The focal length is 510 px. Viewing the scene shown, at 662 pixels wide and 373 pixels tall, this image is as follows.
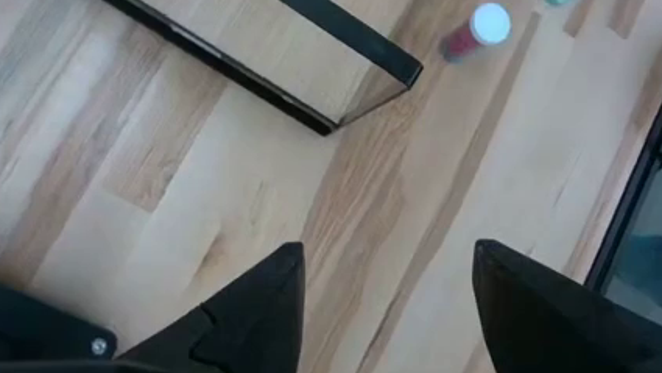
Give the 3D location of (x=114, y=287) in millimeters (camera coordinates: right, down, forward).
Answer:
(-142, 66, 334)

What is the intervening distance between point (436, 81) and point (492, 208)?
10.7 cm

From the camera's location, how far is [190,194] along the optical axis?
345 millimetres

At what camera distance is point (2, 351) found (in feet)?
0.882

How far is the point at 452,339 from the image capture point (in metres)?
0.381

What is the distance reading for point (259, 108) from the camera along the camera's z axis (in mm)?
355

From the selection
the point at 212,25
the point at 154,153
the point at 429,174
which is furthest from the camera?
the point at 429,174

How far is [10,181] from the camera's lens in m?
0.323

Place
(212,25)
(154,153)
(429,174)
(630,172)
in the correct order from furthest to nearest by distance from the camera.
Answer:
(630,172), (429,174), (154,153), (212,25)

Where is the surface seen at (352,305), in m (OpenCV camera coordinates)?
(0.016, 0.085, 0.367)

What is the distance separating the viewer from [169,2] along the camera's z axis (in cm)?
30.1

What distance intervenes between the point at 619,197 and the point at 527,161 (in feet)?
0.299

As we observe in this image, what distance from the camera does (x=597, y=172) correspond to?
410mm

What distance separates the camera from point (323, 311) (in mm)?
362

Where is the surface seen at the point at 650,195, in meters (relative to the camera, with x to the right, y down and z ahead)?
(0.275, 0.008, 0.425)

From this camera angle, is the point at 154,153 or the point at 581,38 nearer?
the point at 154,153

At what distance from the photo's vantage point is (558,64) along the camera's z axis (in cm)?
40.5

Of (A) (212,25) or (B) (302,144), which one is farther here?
(B) (302,144)

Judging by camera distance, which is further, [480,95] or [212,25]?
[480,95]

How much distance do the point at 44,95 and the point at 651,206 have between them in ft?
1.568

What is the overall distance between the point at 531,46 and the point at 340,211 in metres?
0.206

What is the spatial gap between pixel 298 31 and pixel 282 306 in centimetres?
26.3

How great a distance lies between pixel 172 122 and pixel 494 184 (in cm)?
24.4
